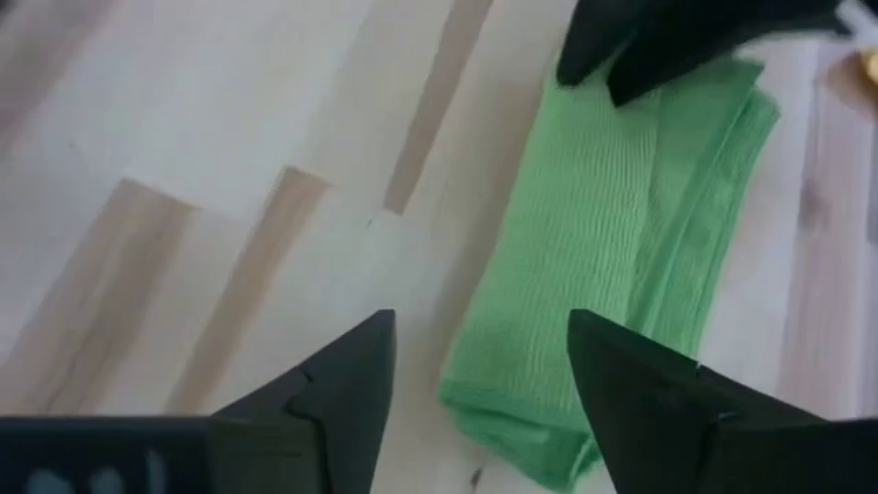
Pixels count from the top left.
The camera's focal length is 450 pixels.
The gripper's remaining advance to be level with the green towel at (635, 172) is 9.3 cm.
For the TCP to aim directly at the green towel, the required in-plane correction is 7.3 cm right and 2.0 cm up.
